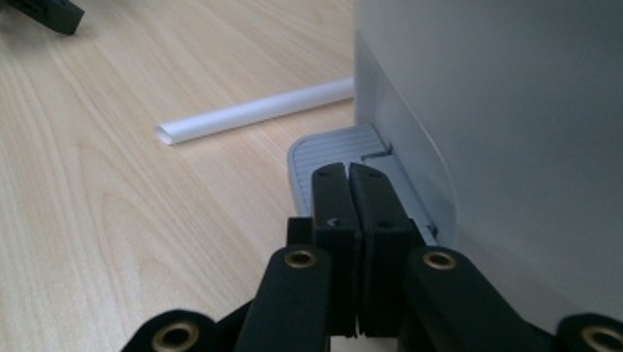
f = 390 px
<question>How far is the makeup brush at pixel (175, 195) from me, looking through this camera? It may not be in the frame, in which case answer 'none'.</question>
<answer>none</answer>
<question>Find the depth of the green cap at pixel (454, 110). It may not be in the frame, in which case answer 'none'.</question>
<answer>none</answer>
<question>From the camera, how far is the white strip at pixel (253, 112)? It may not be in the frame, in which case answer 'none'.</question>
<answer>From the lens, the white strip at pixel (253, 112) is about 20 cm away.</answer>
